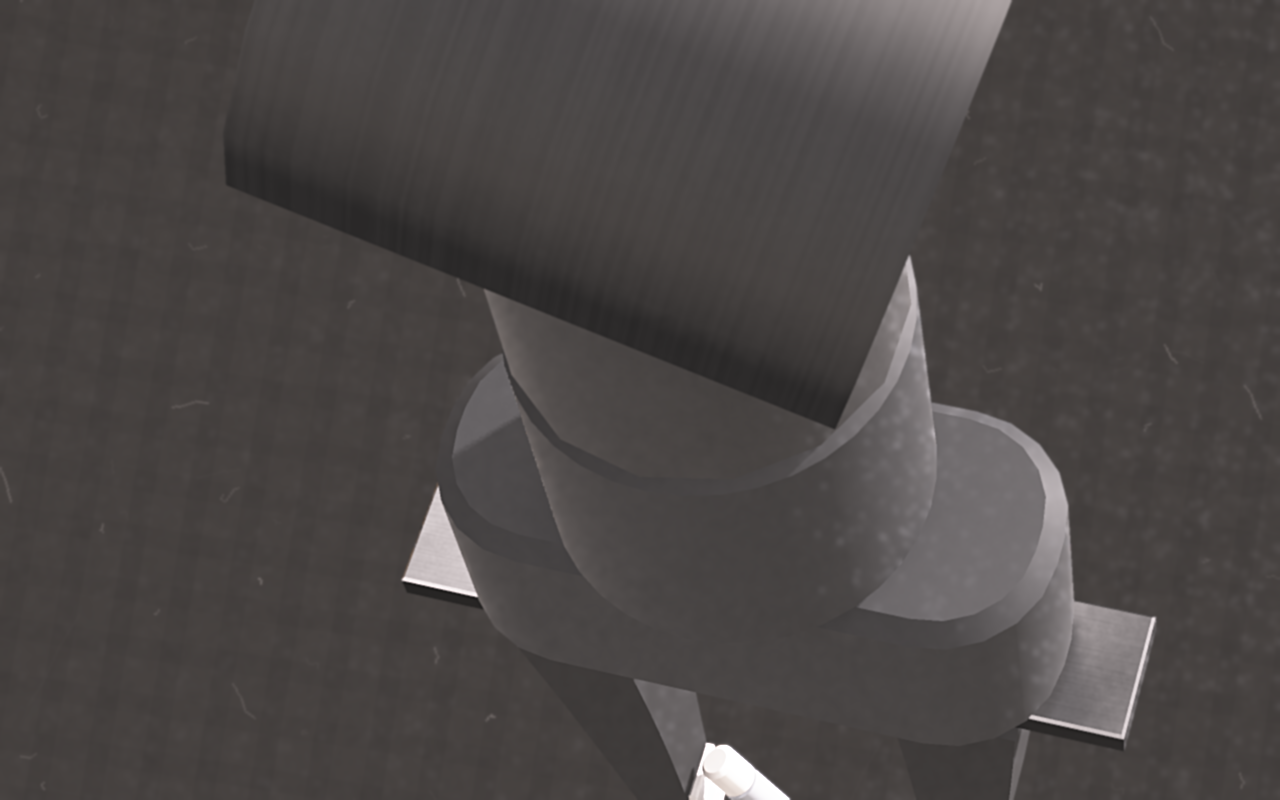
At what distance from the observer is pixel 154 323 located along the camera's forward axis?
1.56 m

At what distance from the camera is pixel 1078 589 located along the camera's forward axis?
155.1cm

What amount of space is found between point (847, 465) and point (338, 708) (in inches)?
40.64

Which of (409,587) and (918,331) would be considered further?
(409,587)

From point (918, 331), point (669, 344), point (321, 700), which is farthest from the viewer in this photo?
point (321, 700)

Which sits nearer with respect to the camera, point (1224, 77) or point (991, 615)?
point (991, 615)

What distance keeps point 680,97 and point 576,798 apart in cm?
112.1

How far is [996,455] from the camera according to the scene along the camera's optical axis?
22.94 inches

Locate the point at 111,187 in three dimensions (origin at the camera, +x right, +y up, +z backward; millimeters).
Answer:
(-232, 93, -1570)

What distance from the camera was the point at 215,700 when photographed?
5.069 feet

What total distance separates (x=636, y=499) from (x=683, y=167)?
99mm

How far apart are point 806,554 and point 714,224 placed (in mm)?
113

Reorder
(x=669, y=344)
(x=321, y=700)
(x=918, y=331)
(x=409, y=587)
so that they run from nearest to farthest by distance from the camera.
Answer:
(x=669, y=344)
(x=918, y=331)
(x=409, y=587)
(x=321, y=700)

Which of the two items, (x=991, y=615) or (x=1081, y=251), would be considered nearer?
(x=991, y=615)

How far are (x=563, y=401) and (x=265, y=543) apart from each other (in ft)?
3.44

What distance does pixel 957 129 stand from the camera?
1.435 ft

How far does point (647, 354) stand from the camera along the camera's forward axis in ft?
1.62

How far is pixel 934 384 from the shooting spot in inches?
61.45

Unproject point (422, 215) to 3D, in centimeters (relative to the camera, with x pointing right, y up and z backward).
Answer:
(-2.8, 2.4, -45.9)

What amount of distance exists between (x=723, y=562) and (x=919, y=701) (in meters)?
0.06

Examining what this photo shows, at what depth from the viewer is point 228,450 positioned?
1.56m

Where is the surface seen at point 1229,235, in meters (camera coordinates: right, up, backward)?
(0.258, 0.072, -1.568)

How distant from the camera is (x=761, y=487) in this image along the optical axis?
1.725 ft
